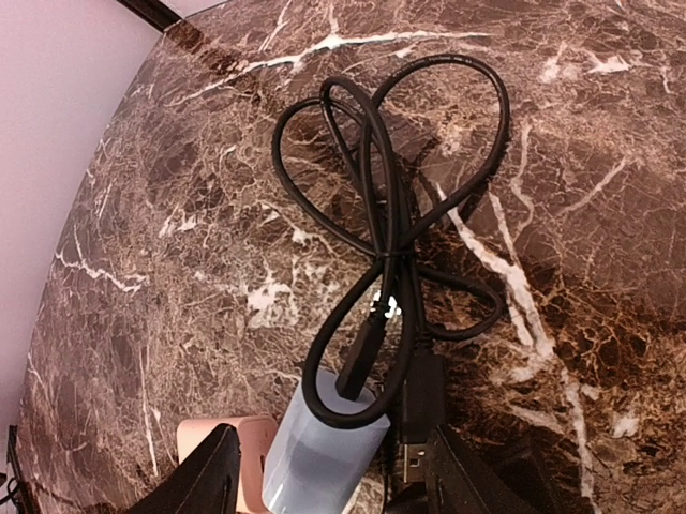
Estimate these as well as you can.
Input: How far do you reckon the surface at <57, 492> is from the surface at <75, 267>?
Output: 25.9cm
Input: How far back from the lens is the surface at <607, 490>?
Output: 8.0cm
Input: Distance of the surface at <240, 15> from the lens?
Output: 28.7cm
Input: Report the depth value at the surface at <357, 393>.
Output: 10.4cm
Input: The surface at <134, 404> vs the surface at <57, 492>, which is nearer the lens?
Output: the surface at <134, 404>
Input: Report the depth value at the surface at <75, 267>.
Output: 33.5cm
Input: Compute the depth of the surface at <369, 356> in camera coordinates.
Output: 10.8cm
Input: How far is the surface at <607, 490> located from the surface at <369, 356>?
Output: 9.6cm
